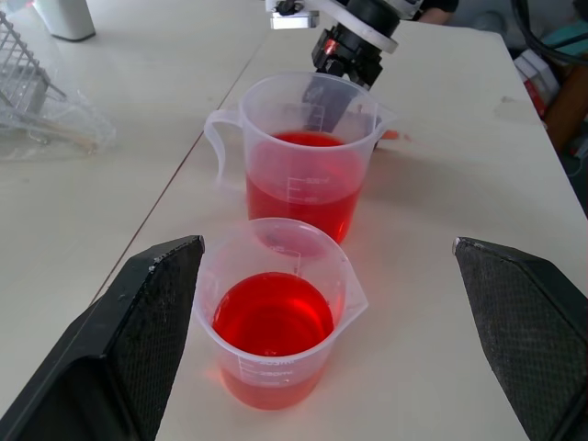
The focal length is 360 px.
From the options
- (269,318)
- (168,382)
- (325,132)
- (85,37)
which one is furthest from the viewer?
(85,37)

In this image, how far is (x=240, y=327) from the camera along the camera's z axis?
0.203 m

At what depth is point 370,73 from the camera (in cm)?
29.9

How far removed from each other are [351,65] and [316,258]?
17.6 cm

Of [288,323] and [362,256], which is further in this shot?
[362,256]

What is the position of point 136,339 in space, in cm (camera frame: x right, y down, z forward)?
(-2.7, 2.0, 6.2)

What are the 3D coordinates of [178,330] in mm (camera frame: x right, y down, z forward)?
(-26, 24, 81)

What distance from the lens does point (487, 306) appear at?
8.5 cm

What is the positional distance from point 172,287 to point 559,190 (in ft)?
1.320

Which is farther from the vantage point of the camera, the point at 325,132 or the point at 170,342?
the point at 325,132

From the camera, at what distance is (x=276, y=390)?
0.609 feet

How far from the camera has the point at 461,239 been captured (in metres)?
0.094

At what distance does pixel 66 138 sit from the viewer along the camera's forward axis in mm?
346

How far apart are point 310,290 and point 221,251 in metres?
0.058

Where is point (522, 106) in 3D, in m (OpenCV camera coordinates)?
(0.295, -0.153, 0.465)

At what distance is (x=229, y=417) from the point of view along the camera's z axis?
20.0cm

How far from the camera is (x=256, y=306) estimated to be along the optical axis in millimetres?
212

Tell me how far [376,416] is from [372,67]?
0.844ft

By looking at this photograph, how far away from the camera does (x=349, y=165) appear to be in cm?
23.2

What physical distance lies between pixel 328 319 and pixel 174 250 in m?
0.145

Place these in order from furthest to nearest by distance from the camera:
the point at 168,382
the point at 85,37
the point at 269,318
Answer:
the point at 85,37 > the point at 269,318 > the point at 168,382

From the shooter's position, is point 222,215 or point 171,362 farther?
point 222,215

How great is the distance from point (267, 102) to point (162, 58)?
299mm
